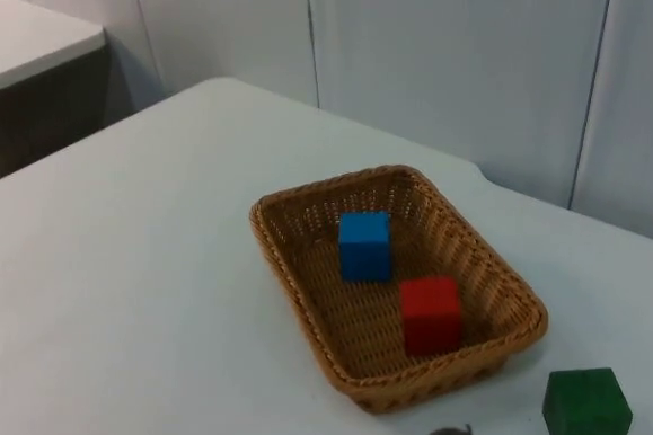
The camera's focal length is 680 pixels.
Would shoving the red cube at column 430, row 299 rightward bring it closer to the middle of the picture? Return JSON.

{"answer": "no"}

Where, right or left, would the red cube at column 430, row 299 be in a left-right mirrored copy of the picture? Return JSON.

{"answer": "left"}

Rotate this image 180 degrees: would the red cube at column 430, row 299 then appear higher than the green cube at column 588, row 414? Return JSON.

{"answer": "no"}

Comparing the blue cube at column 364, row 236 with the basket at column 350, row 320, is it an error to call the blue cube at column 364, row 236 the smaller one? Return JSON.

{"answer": "no"}

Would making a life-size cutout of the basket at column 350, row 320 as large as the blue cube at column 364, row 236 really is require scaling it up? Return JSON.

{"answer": "no"}

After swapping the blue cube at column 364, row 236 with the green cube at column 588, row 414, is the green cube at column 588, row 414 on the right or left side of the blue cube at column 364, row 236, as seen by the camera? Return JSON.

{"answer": "left"}

